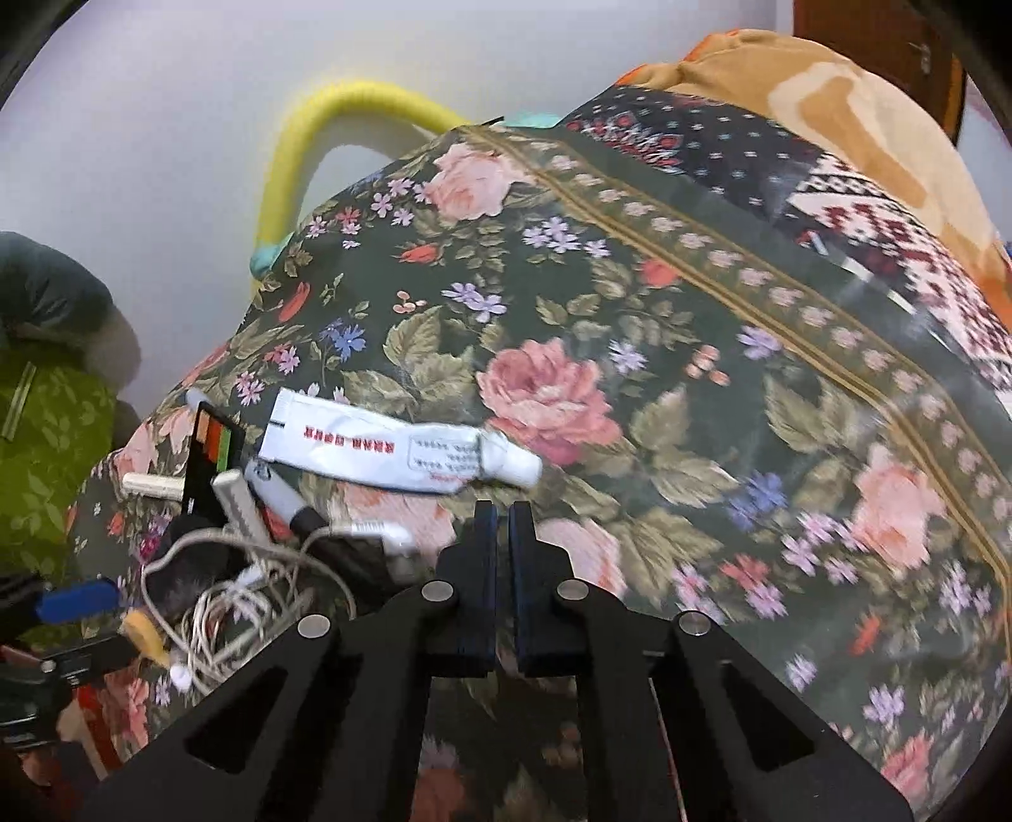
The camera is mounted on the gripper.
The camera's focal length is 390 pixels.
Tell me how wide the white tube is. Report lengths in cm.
2.5 centimeters
